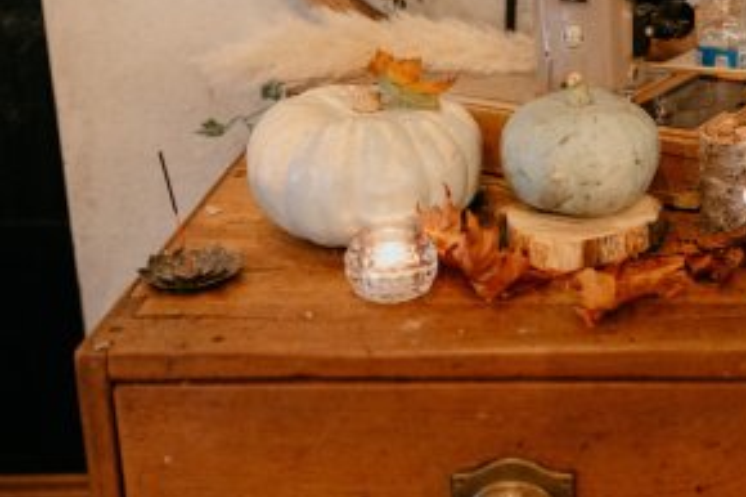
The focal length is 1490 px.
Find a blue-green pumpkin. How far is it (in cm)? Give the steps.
Position in the image: (580, 150)
Edges: (500, 153), (659, 150)
Apparent span = sqrt((659 - 500)^2 + (153 - 150)^2) = 159 px
True span ≈ 14.8 cm
Depth = focal length * true span / apparent span = 1490 * 14.8 / 159 = 138.7 cm
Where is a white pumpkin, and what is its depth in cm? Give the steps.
Position in the image: (358, 160)
Edges: (248, 171), (479, 150)
Apparent span = sqrt((479 - 248)^2 + (171 - 150)^2) = 232 px
True span ≈ 22.0 cm
Depth = focal length * true span / apparent span = 1490 * 22.0 / 232 = 141.3 cm
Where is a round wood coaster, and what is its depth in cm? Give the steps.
Position in the image: (582, 235)
Edges: (508, 238), (659, 230)
Apparent span = sqrt((659 - 508)^2 + (238 - 230)^2) = 151 px
True span ≈ 14.0 cm
Depth = focal length * true span / apparent span = 1490 * 14.0 / 151 = 138.1 cm
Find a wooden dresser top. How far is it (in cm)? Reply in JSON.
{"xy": [515, 330], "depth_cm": 129.3}
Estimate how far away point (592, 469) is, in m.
1.305
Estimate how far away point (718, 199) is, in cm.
146.0
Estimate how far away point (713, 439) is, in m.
1.293
